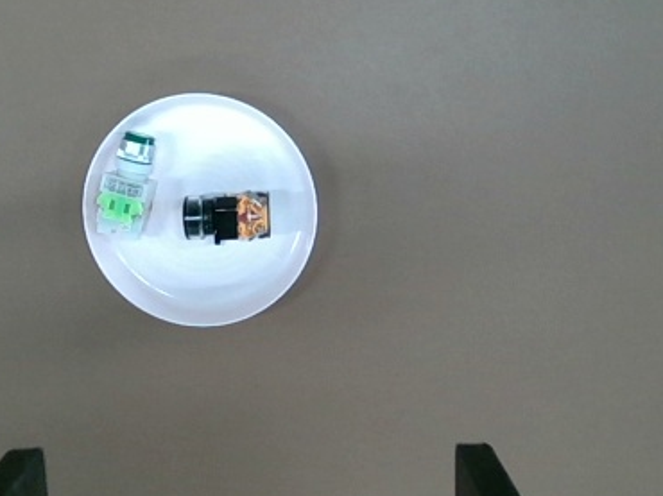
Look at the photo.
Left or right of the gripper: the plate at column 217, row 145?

From what I can see, left.

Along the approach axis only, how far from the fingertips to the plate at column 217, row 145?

39.4 cm forward.

